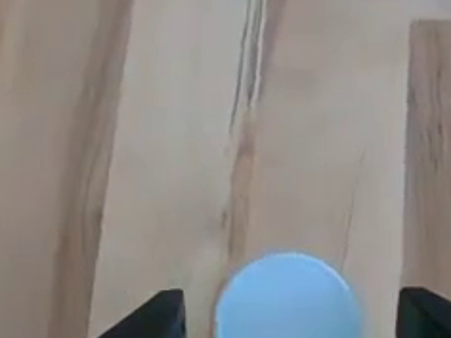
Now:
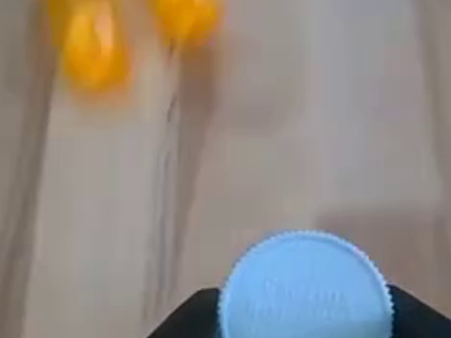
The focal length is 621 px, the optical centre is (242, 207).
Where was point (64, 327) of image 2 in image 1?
[155, 112]
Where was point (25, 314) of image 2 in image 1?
[118, 98]
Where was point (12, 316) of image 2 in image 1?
[106, 99]
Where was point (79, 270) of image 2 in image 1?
[171, 60]
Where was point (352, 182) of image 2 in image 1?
out of view
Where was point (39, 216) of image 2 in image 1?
[134, 9]
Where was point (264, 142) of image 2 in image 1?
out of view
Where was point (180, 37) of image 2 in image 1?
out of view
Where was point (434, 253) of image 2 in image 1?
out of view
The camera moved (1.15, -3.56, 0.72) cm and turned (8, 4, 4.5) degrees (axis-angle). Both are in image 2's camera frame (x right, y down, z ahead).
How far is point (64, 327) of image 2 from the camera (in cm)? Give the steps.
Match in image 1: (155, 112)
Lens distortion: small
Corrected for the turn = (155, 112) rotated by (-8, -4, -4.5) degrees = (108, 208)
Disparity in y = 208 − 327 = -119 px
Pixels from centre = 208 − 207 = 1 px
Depth = (focal length × move down − pixels from centre × move ahead) ÷ disparity = (621 × (-3.56) − 1 × 0.72) ÷ (-119) = (-2210.76 − 0.72) ÷ (-119) = -2211.48 ÷ (-119) = 18.6 cm
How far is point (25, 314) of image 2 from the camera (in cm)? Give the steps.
Match in image 1: (118, 98)
Lens distortion: small
Corrected for the turn = (118, 98) rotated by (-8, -4, -4.5) degrees = (69, 196)
Disparity in y = 196 − 314 = -118 px
Pixels from centre = 196 − 207 = -11 px
Depth = (focal length × move down − pixels from centre × move ahead) ÷ disparity = (621 × (-3.56) − (-11) × 0.72) ÷ (-118) = (-2210.76 − (-7.92)) ÷ (-118) = -2202.84 ÷ (-118) = 18.7 cm
